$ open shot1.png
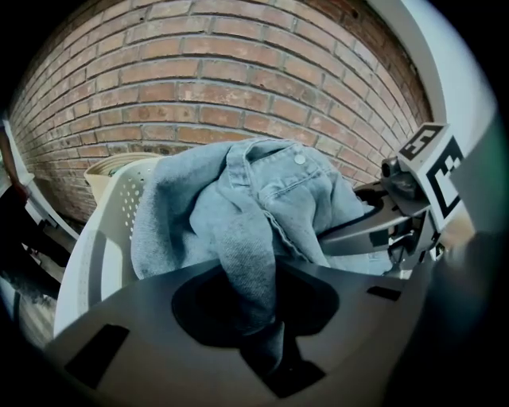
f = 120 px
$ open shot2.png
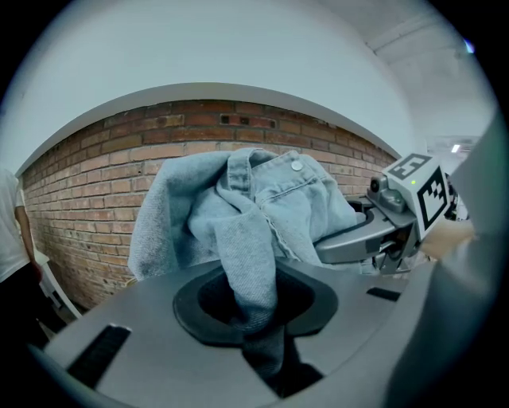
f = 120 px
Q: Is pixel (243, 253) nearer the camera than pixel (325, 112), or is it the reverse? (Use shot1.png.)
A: pixel (243, 253)
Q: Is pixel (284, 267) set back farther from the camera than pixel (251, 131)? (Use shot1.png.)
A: No
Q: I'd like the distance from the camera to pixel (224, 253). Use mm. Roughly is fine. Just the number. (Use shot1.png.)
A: 70
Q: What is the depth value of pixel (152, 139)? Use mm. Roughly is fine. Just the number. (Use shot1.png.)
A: 277
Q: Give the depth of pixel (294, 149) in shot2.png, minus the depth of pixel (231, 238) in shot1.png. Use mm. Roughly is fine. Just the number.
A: 415
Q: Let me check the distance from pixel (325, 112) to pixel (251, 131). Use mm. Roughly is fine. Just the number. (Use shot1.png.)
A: 234
